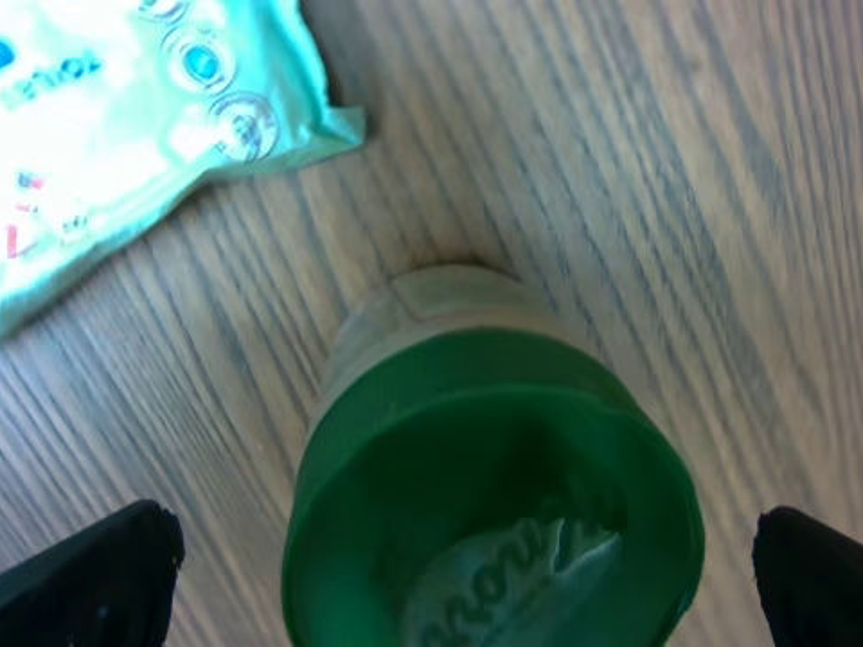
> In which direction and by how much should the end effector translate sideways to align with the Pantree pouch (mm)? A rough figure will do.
left: 75
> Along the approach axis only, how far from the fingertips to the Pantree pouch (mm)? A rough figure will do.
48
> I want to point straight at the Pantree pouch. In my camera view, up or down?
up
